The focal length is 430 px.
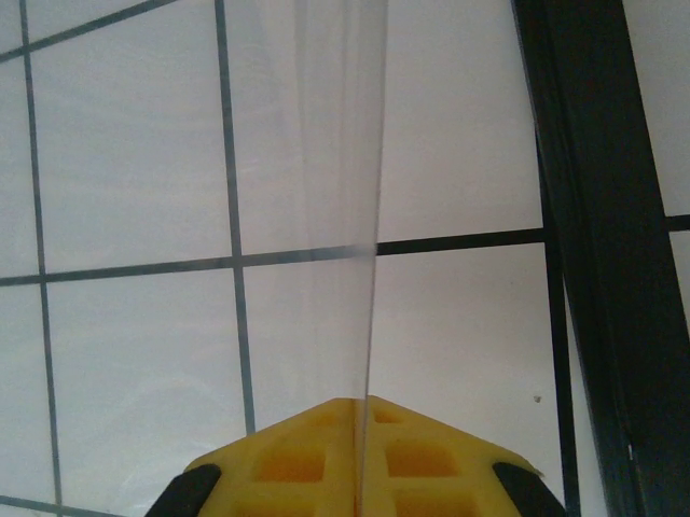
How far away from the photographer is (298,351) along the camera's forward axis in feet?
0.47

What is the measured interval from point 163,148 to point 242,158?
35mm

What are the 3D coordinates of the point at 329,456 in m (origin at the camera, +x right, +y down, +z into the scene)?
(-0.002, 0.030, 0.066)

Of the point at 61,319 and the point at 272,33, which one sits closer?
the point at 272,33

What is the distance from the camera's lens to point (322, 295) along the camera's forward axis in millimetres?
139

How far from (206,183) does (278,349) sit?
0.06 m

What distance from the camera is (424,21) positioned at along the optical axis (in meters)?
0.12

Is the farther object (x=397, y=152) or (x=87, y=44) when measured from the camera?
(x=87, y=44)

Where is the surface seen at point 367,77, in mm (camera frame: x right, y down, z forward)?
(7, -58, 133)

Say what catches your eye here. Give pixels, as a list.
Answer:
- clear pane [340,162]

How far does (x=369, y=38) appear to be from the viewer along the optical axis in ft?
0.43

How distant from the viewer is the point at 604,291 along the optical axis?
0.11 meters

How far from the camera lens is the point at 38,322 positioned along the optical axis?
18.4cm

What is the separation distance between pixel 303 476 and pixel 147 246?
0.12m

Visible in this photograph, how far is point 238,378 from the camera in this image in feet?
0.49

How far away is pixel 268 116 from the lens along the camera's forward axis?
0.14 m

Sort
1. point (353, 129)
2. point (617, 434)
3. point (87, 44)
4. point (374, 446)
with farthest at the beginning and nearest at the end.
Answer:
point (87, 44) → point (353, 129) → point (617, 434) → point (374, 446)

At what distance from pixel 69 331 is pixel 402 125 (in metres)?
0.16
